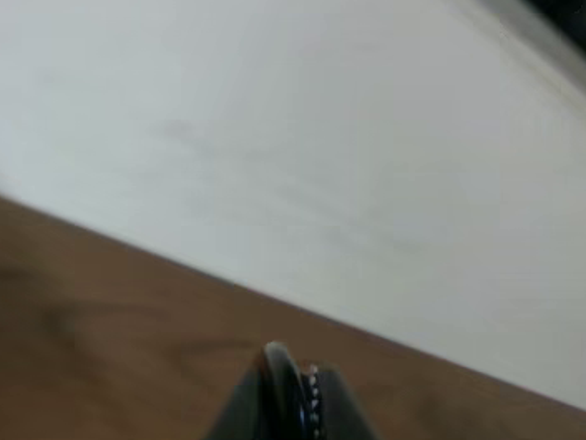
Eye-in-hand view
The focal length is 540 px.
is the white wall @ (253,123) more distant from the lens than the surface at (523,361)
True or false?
False
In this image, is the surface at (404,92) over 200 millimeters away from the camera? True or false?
True
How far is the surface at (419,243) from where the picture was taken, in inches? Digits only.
22.4
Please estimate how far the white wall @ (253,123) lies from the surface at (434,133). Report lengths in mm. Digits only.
157
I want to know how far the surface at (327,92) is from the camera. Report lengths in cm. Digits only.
42.6
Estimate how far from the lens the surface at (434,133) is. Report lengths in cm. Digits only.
46.7
